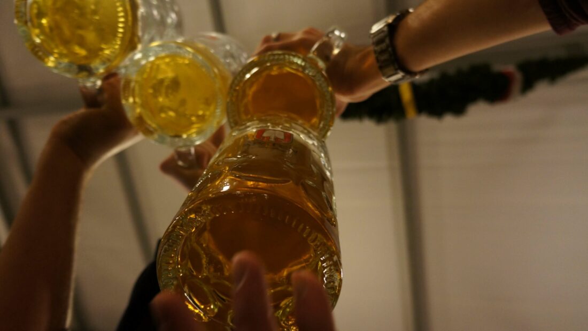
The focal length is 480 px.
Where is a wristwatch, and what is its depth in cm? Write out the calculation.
Pixel: (389, 51)
Endpoints: (384, 18), (397, 83)
Apparent size = √((397 − 384)² + (83 − 18)²) = 66 px
Real size ≈ 6.0 cm
Distance from the camera = focal length × real size ÷ apparent size = 480 × 6.0 ÷ 66 = 43.6 cm
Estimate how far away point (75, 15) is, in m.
0.39
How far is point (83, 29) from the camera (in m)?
0.40
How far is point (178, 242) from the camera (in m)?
0.27
